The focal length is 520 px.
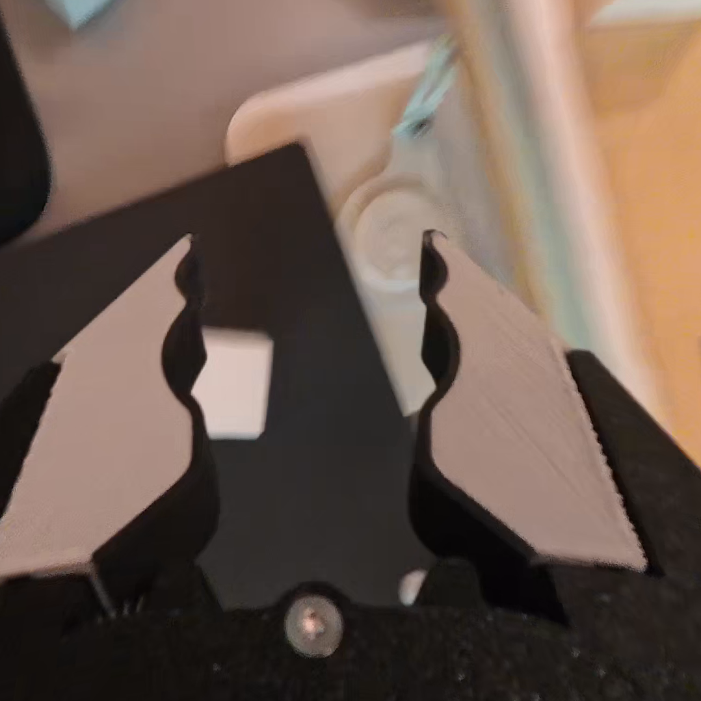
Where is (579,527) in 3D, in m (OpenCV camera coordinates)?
(0.028, 0.021, 0.070)

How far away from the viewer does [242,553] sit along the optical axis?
0.342 metres

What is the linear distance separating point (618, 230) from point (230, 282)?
8.27 inches

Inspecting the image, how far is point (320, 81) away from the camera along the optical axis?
0.314 metres

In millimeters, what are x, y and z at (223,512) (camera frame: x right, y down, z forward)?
(-80, 97, 335)

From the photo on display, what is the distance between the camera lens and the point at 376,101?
12.84 inches

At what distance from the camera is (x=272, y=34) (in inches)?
12.05

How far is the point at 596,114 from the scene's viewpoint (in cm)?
17.6

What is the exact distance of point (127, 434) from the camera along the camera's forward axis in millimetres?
77

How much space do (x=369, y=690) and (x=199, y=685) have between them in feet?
0.050

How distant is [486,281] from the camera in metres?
0.114

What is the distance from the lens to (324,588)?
1.056 feet

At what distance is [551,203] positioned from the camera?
163mm

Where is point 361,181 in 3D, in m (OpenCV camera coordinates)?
(0.006, -0.112, 0.333)
